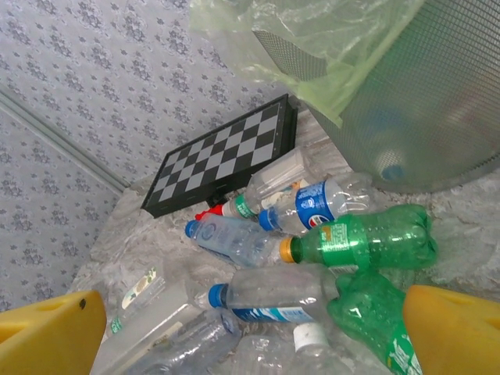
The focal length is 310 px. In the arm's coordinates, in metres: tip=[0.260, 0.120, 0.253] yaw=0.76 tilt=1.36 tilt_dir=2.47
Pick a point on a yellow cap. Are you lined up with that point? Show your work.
Yellow cap: pixel (285, 246)
Spot straight below the gripper: below the picture
Gap right in the picture ≈ -0.078 m
Gap up in the picture ≈ 0.182 m
Picture right, in the arm's axes = (cos(yaw), sin(yaw)) = (cos(0.76), sin(0.76)) = (0.725, 0.689)
Picture up, in the arm's axes = (-sin(yaw), cos(yaw)) = (-0.689, 0.725)
Move = gap right × picture right + gap up × picture up = -0.078 × (0.725, 0.689) + 0.182 × (-0.689, 0.725) = (-0.182, 0.078) m
New position = tip + move = (0.260, 0.120) + (-0.182, 0.078) = (0.078, 0.198) m
Distance to move = √((-0.182)² + 0.078²) = 0.198 m
Lined up (within 0.02 m)? 0.198 ≥ 0.02, so no
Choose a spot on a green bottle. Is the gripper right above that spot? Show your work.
Green bottle: pixel (391, 238)
Spot straight below the gripper: below the picture
Gap right in the picture ≈ 0.033 m
Gap up in the picture ≈ 0.132 m
Picture right, in the arm's axes = (cos(yaw), sin(yaw)) = (cos(0.76), sin(0.76)) = (0.725, 0.689)
Picture up, in the arm's axes = (-sin(yaw), cos(yaw)) = (-0.689, 0.725)
Move = gap right × picture right + gap up × picture up = 0.033 × (0.725, 0.689) + 0.132 × (-0.689, 0.725) = (-0.067, 0.118) m
New position = tip + move = (0.260, 0.120) + (-0.067, 0.118) = (0.193, 0.238) m
Distance to move = √((-0.067)² + 0.118²) = 0.136 m
Lined up (within 0.02 m)? 0.136 ≥ 0.02, so no
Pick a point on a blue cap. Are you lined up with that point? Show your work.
Blue cap: pixel (217, 291)
Spot straight below the gripper: below the picture
Gap right in the picture ≈ -0.180 m
Gap up in the picture ≈ 0.161 m
Picture right, in the arm's axes = (cos(yaw), sin(yaw)) = (cos(0.76), sin(0.76)) = (0.725, 0.689)
Picture up, in the arm's axes = (-sin(yaw), cos(yaw)) = (-0.689, 0.725)
Move = gap right × picture right + gap up × picture up = -0.180 × (0.725, 0.689) + 0.161 × (-0.689, 0.725) = (-0.241, -0.007) m
New position = tip + move = (0.260, 0.120) + (-0.241, -0.007) = (0.019, 0.113) m
Distance to move = √((-0.241)² + (-0.007)²) = 0.241 m
Lined up (within 0.02 m)? 0.241 ≥ 0.02, so no
